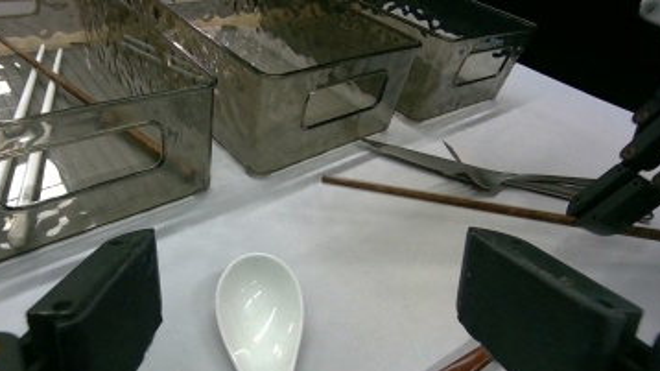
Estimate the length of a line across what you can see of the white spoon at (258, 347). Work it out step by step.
Physical span: about 3.4 cm
Endpoints: (225, 347), (299, 347)
Span in pixels = 299 - 225 = 74 px
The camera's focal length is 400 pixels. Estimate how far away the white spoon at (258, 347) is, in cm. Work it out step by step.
Depth = focal length * physical span / span in pixels = 400 * 3.4 / 74 = 18.4 cm
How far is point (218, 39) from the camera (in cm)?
45.3
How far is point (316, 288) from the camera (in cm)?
22.1
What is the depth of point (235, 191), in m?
0.27
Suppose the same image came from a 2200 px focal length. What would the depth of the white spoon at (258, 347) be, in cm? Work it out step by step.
Depth = focal length * physical span / span in pixels = 2200 * 3.4 / 74 = 101.1 cm
